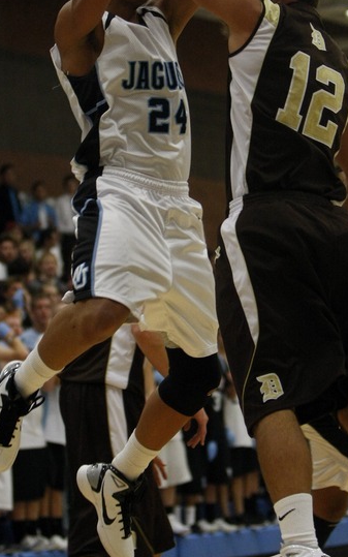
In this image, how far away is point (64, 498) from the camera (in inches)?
410

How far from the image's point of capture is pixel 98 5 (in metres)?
4.47

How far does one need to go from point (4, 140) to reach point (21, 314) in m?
7.08

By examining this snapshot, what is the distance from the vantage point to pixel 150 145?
476 cm

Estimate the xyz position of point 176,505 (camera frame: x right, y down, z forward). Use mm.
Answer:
(20, 2121, 11671)

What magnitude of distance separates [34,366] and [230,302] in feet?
2.95

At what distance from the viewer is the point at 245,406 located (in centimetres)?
408

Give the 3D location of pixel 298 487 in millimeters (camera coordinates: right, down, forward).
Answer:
(397, 663, 3960)

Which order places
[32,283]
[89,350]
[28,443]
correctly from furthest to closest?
[32,283], [28,443], [89,350]

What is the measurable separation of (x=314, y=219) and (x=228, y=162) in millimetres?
409

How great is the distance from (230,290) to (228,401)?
289 inches

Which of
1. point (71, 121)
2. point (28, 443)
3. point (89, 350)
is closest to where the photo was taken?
point (89, 350)

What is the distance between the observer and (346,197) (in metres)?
4.56

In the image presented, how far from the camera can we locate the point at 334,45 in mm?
4410

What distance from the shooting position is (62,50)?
15.5ft

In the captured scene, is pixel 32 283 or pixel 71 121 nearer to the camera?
pixel 32 283

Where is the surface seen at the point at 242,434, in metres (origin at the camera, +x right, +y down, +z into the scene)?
(0.63, 1.44, 11.47)

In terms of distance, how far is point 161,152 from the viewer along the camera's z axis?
4772 mm

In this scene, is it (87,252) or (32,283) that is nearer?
(87,252)

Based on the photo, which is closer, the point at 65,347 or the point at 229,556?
the point at 65,347

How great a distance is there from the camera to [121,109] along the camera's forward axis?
4.73m

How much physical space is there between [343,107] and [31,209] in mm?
11299

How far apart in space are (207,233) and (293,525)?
14.8m
